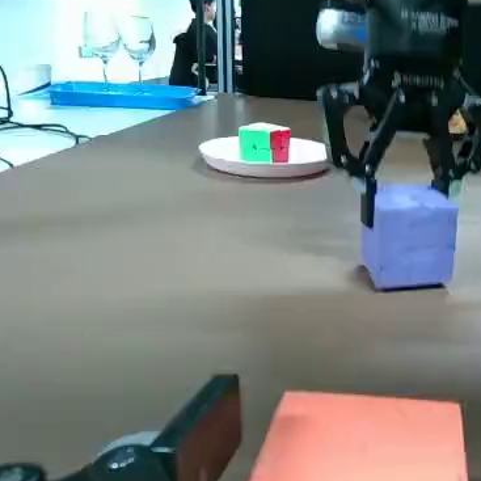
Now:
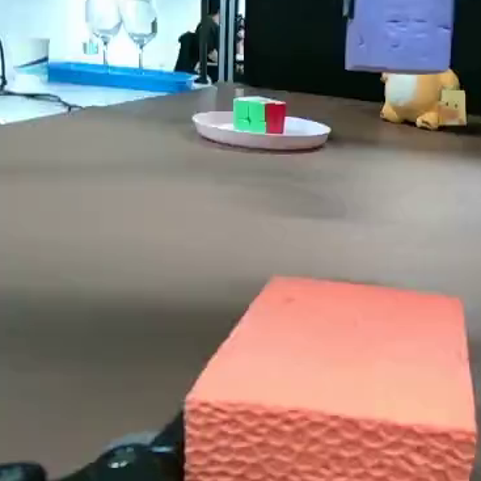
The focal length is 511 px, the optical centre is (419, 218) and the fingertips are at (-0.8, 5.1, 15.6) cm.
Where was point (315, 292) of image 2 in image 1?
[328, 410]
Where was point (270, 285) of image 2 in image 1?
[287, 401]
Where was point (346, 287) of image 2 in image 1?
[356, 400]
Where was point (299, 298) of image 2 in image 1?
[315, 418]
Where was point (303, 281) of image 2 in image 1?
[318, 396]
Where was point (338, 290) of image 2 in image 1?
[349, 404]
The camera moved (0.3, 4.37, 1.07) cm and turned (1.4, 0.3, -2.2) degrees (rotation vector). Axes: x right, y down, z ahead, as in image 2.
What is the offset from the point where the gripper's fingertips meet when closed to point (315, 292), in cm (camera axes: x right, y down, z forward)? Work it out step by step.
Same point in image 1: (328, 410)
Lens distortion: small
Without the rotation = (328, 410) rotated by (-1.4, -0.3, 2.2) degrees = (317, 421)
Parallax in y = 421 − 292 = 129 px
Pixels from centre = 421 − 218 = 203 px
Depth = (focal length × move down − pixels from centre × move ahead) ÷ parallax = (511 × 4.37 − 203 × 1.07) ÷ 129 = (2233.07 − 217.21) ÷ 129 = 2015.86 ÷ 129 = 15.6 cm
Right of the camera = (x − centre x) × depth ÷ focal length = (315 − 419) × 15.6 ÷ 511 = -3.2 cm
Down from the camera = (y − centre y) × depth ÷ focal length = (292 − 218) × 15.6 ÷ 511 = 2.3 cm
Offset = (right, down, depth) − fingertips = (-3.2, 2.3, 15.6) − (-0.8, 5.1, 15.6) = (-2.4, -2.8, 0.0) cm
Between the fingers? no
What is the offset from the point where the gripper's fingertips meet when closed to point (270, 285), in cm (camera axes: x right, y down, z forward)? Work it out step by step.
Same point in image 1: (287, 401)
Lens distortion: small
Without the rotation = (287, 401) rotated by (-1.4, -0.3, 2.2) degrees = (276, 410)
Parallax in y = 410 − 285 = 125 px
Pixels from centre = 410 − 218 = 192 px
Depth = (focal length × move down − pixels from centre × move ahead) ÷ parallax = (511 × 4.37 − 192 × 1.07) ÷ 125 = (2233.07 − 205.44) ÷ 125 = 2027.63 ÷ 125 = 16.2 cm
Right of the camera = (x − centre x) × depth ÷ focal length = (270 − 419) × 16.2 ÷ 511 = -4.7 cm
Down from the camera = (y − centre y) × depth ÷ focal length = (285 − 218) × 16.2 ÷ 511 = 2.1 cm
Offset = (right, down, depth) − fingertips = (-4.7, 2.1, 16.2) − (-0.8, 5.1, 15.6) = (-3.9, -3.0, 0.6) cm
Between the fingers? no
